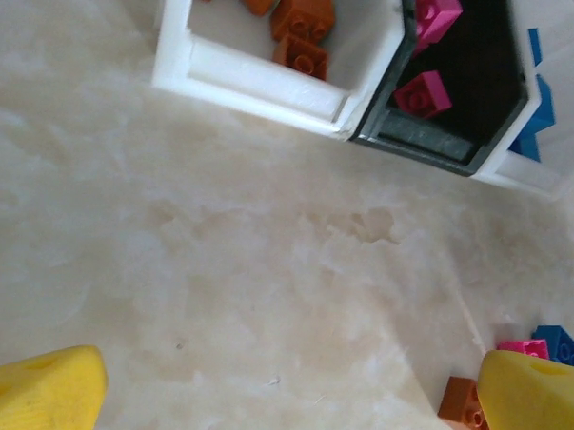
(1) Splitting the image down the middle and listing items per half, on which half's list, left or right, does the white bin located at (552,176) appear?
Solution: Right.
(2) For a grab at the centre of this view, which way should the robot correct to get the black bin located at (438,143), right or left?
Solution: Right.
